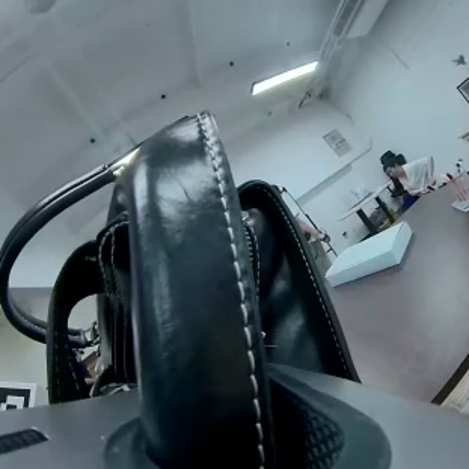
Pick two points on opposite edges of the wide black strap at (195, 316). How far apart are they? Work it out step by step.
True span ≈ 5.1 cm
Opposite edges: (135, 325), (256, 307)
Span in pixels = √((256 − 135)² + (325 − 307)²) = 122 px
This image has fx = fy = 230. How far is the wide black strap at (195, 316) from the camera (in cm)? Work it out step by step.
Depth = focal length × true span ÷ span in pixels = 230 × 5.1 ÷ 122 = 9.6 cm
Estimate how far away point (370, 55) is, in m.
3.023
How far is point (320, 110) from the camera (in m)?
4.355
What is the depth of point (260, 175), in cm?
400.9
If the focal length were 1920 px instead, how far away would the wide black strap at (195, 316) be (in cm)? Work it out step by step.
Depth = focal length × true span ÷ span in pixels = 1920 × 5.1 ÷ 122 = 80.3 cm
